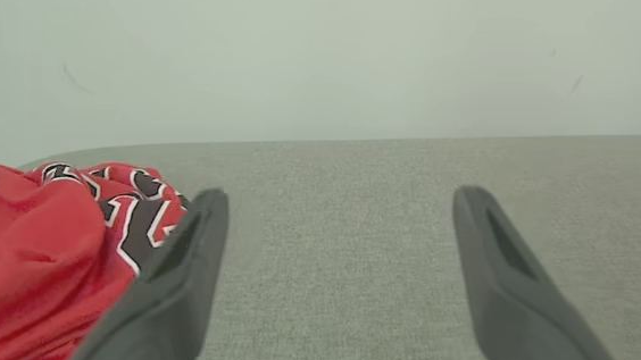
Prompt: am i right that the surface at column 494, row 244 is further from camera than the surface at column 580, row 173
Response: No

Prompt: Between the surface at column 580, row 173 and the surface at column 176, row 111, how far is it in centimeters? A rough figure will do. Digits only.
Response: 44

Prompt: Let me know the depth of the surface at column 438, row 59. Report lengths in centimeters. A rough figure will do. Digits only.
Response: 62

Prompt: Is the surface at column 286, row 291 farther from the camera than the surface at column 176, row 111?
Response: No

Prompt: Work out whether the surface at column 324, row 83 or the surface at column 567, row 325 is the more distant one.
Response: surface at column 324, row 83

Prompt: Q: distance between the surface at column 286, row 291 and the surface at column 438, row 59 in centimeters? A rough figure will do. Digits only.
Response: 40

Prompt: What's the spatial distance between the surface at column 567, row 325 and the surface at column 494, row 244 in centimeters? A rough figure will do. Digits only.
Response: 2

